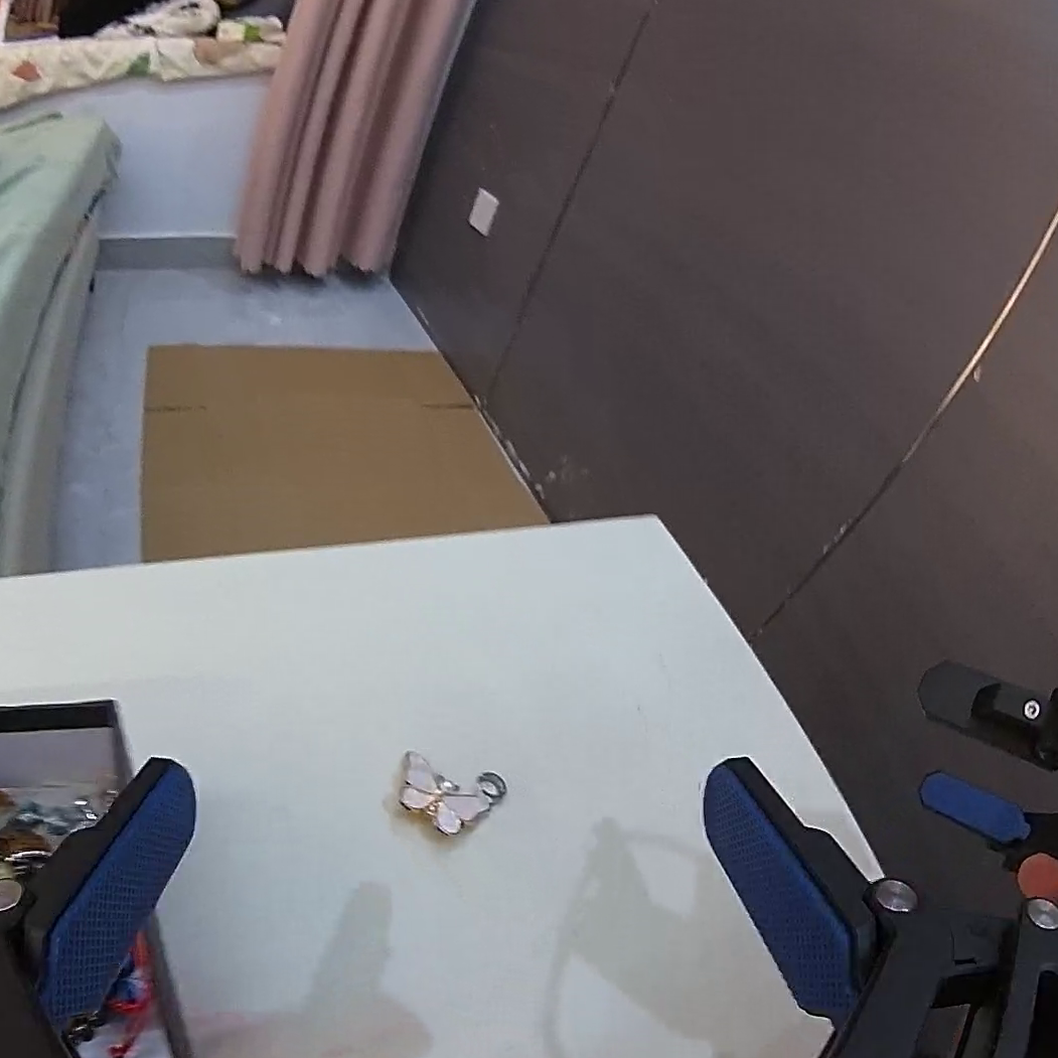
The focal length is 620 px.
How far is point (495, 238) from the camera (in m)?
1.140
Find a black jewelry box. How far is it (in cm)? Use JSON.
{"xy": [40, 753], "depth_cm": 16.2}
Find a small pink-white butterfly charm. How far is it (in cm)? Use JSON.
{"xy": [427, 794], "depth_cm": 23.6}
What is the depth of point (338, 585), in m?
0.295
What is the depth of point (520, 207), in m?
1.048
